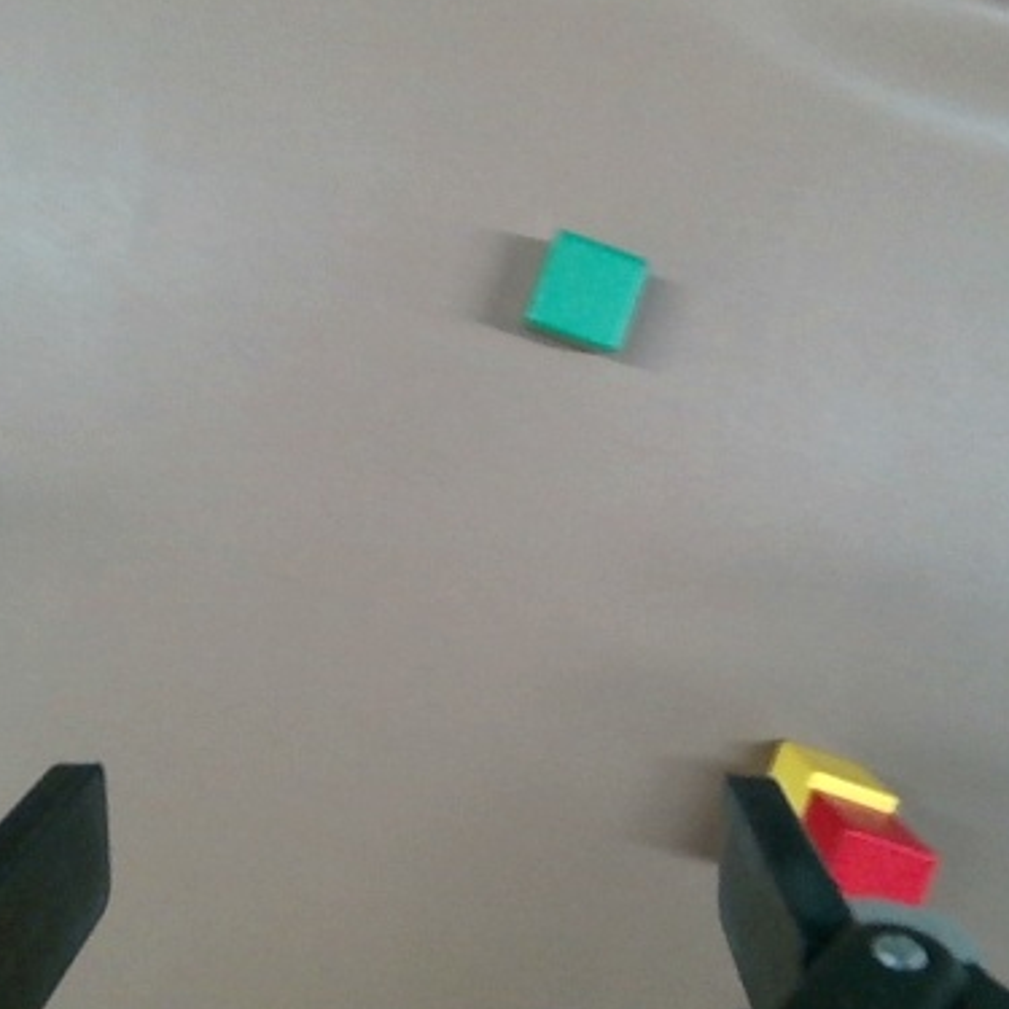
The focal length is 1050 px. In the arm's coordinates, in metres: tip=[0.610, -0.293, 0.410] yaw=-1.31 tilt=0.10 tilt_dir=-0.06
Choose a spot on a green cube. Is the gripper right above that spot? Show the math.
Green cube: pixel (590, 281)
Where the gripper would land: (441, 561)
Offset right in the picture: about 0.078 m
Offset up in the picture: about 0.147 m
Picture right, in the arm's axes = (cos(yaw), sin(yaw)) = (cos(-1.31), sin(-1.31)) = (0.258, -0.966)
Picture up, in the arm's axes = (-sin(yaw), cos(yaw)) = (0.966, 0.258)
Move = offset right * picture right + offset up * picture up = 0.078 * (0.258, -0.966) + 0.147 * (0.966, 0.258) = (0.162, -0.037) m
New position = tip + move = (0.610, -0.293) + (0.162, -0.037) = (0.772, -0.330) m
Length of the move = sqrt(0.162^2 + (-0.037)^2) = 0.166 m
Lined up (within 0.02 m)? 0.166 >= 0.02, so no
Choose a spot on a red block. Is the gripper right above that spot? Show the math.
Red block: pixel (870, 854)
Where the gripper would land: (441, 561)
Offset right in the picture: about 0.206 m
Offset up in the picture: about -0.138 m
Picture right, in the arm's axes = (cos(yaw), sin(yaw)) = (cos(-1.31), sin(-1.31)) = (0.258, -0.966)
Picture up, in the arm's axes = (-sin(yaw), cos(yaw)) = (0.966, 0.258)
Move = offset right * picture right + offset up * picture up = 0.206 * (0.258, -0.966) + (-0.138) * (0.966, 0.258) = (-0.080, -0.235) m
New position = tip + move = (0.610, -0.293) + (-0.080, -0.235) = (0.530, -0.528) m
Length of the move = sqrt((-0.080)^2 + (-0.235)^2) = 0.248 m
Lined up (within 0.02 m)? 0.248 >= 0.02, so no
